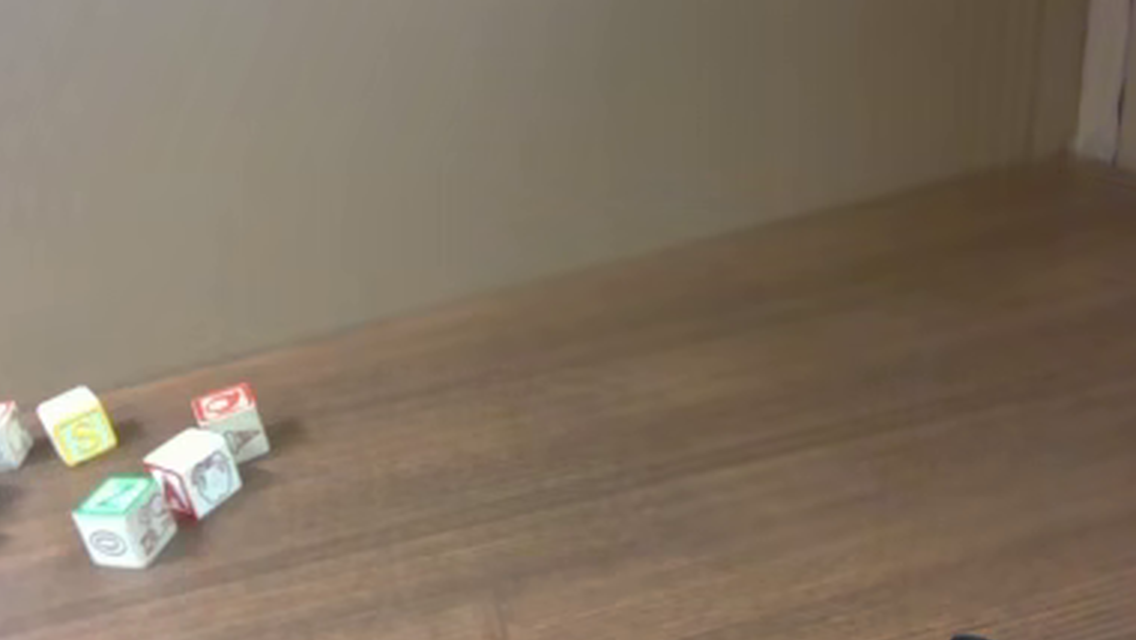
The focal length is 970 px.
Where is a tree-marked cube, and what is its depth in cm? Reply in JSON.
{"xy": [124, 521], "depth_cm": 42.9}
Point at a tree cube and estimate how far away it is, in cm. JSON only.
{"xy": [195, 468], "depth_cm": 45.9}
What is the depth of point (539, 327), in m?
0.577
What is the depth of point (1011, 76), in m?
0.632
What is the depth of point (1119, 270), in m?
0.507
